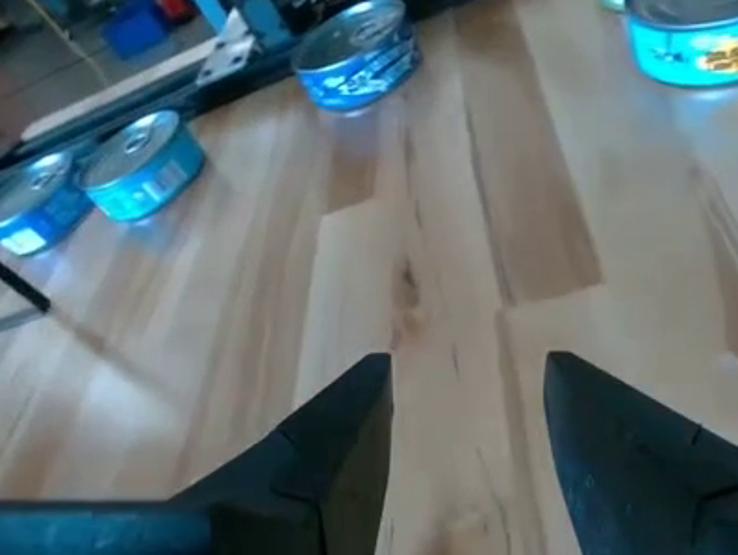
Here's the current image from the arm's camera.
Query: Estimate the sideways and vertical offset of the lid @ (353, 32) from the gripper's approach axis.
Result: Go 6 centimeters left and 7 centimeters up.
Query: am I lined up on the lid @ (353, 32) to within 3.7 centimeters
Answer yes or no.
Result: No
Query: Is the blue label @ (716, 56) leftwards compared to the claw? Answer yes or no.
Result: No
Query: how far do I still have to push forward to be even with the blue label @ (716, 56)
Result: Roughly 18 centimeters.
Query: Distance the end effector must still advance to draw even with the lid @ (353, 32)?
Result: The lid @ (353, 32): 34 centimeters.
